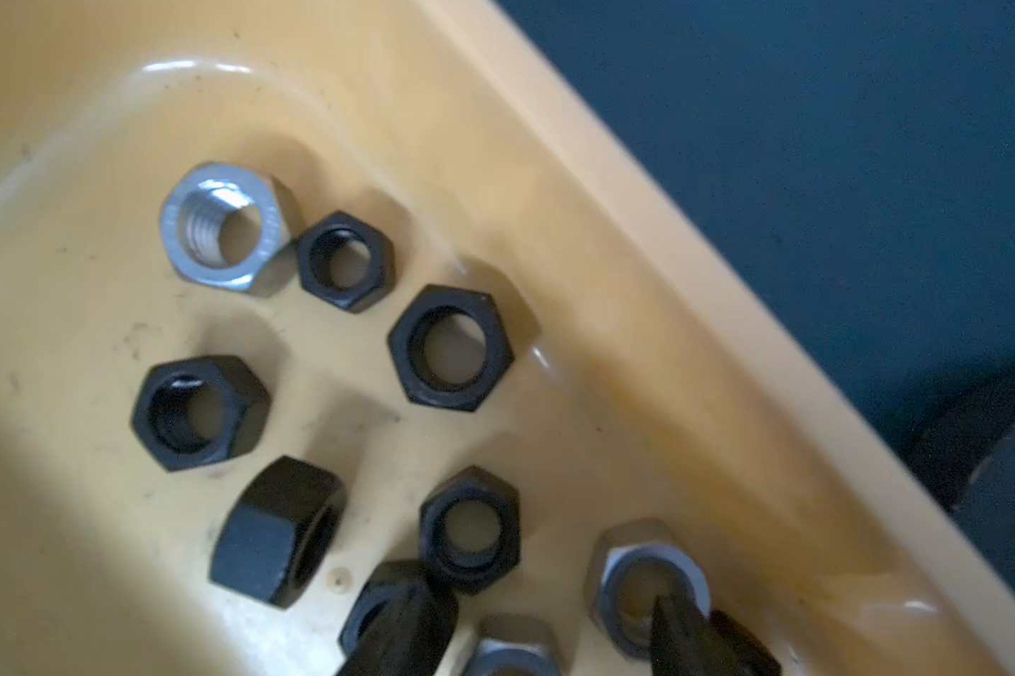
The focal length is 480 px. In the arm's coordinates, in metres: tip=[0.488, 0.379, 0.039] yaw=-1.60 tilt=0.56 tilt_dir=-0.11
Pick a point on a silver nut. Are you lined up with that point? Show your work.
Silver nut: pixel (641, 564)
Spot straight below the gripper: (528, 610)
Error right in the picture ≈ 0.024 m
Error up in the picture ≈ 0.011 m
Picture right, in the arm's axes = (cos(yaw), sin(yaw)) = (cos(-1.60), sin(-1.60)) = (-0.029, -1.000)
Picture up, in the arm's axes = (-sin(yaw), cos(yaw)) = (1.000, -0.029)
Move = error right × picture right + error up × picture up = 0.024 × (-0.029, -1.000) + 0.011 × (1.000, -0.029) = (0.010, -0.024) m
Goal = tip + move = (0.488, 0.379) + (0.010, -0.024) = (0.498, 0.355) m
Length of the move = √(0.010² + (-0.024)²) = 0.026 m
Lined up (within 0.02 m)? 0.026 ≥ 0.02, so no
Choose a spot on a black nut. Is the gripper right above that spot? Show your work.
Black nut: pixel (163, 425)
Spot straight below the gripper: (528, 610)
Error right in the picture ≈ -0.074 m
Error up in the picture ≈ 0.037 m
Picture right, in the arm's axes = (cos(yaw), sin(yaw)) = (cos(-1.60), sin(-1.60)) = (-0.029, -1.000)
Picture up, in the arm's axes = (-sin(yaw), cos(yaw)) = (1.000, -0.029)
Move = error right × picture right + error up × picture up = -0.074 × (-0.029, -1.000) + 0.037 × (1.000, -0.029) = (0.039, 0.073) m
Goal = tip + move = (0.488, 0.379) + (0.039, 0.073) = (0.527, 0.452) m
Length of the move = √(0.039² + 0.073²) = 0.083 m
Lined up (within 0.02 m)? 0.083 ≥ 0.02, so no
